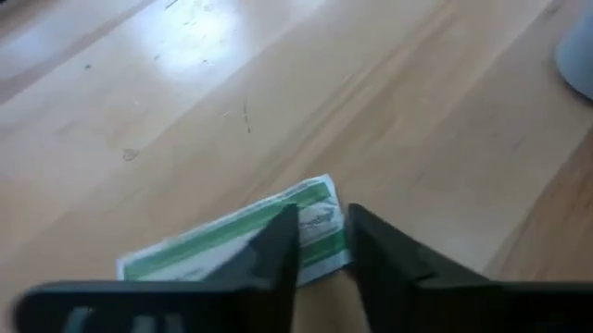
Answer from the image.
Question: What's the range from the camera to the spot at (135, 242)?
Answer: Looking through the camera, the spot at (135, 242) is about 11.8 cm away.

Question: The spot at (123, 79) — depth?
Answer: The spot at (123, 79) sits 15.8 cm from the camera.

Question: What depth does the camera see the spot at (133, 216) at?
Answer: The spot at (133, 216) sits 12.3 cm from the camera.

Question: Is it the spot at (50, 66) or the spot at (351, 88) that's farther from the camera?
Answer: Between the spot at (50, 66) and the spot at (351, 88), the object deeper in the scene is the spot at (50, 66).

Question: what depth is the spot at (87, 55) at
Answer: The z-distance from the camera to the spot at (87, 55) is 17.0 cm.

